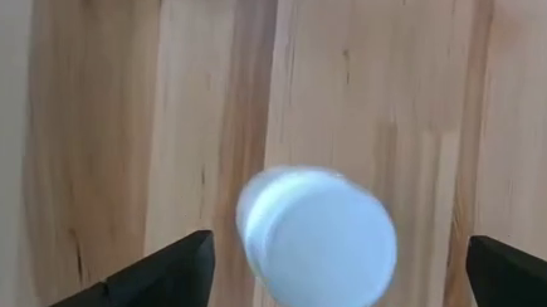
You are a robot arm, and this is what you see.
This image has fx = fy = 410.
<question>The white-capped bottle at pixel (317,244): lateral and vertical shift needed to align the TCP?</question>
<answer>Left by 0.8 cm, then up by 0.5 cm.</answer>
